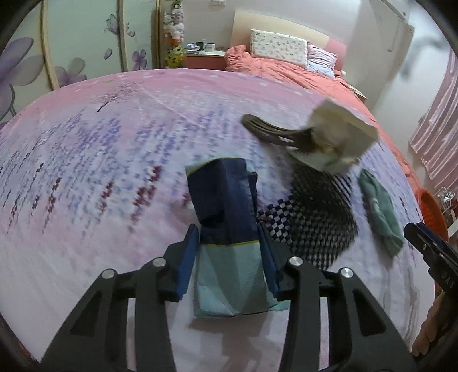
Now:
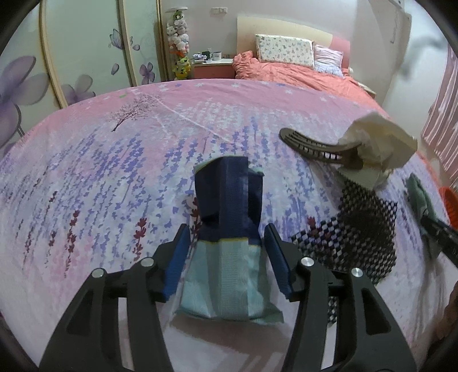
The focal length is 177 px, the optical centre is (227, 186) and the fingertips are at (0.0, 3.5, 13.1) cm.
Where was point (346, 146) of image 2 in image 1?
[299, 130]
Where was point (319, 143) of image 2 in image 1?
[277, 128]
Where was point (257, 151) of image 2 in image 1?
[216, 132]
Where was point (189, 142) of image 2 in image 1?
[159, 123]
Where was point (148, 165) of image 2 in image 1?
[121, 140]
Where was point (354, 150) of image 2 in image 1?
[307, 135]
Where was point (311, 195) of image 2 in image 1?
[260, 173]
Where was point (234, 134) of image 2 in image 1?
[199, 117]
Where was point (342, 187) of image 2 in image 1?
[295, 168]
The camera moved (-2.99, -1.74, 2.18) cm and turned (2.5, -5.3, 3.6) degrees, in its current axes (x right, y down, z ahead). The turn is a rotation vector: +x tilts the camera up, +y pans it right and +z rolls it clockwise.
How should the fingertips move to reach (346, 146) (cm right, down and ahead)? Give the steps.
Match in image 1: (299, 130)
Lens distortion: too large to triangulate
Estimated depth ≈ 14.3 cm
Right of the camera ≈ 11.8 cm
Down from the camera ≈ -4.0 cm
From the fingertips = (right, down, depth) − fingertips = (11.8, -4.0, 14.3) − (0.0, 3.5, 13.1) = (11.8, -7.5, 1.2) cm
Between the fingers? no
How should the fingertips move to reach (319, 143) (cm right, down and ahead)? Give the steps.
Match in image 1: (277, 128)
Lens distortion: too large to triangulate
Estimated depth ≈ 17.8 cm
Right of the camera ≈ 10.5 cm
Down from the camera ≈ -5.0 cm
From the fingertips = (right, down, depth) − fingertips = (10.5, -5.0, 17.8) − (0.0, 3.5, 13.1) = (10.5, -8.5, 4.7) cm
Between the fingers? no
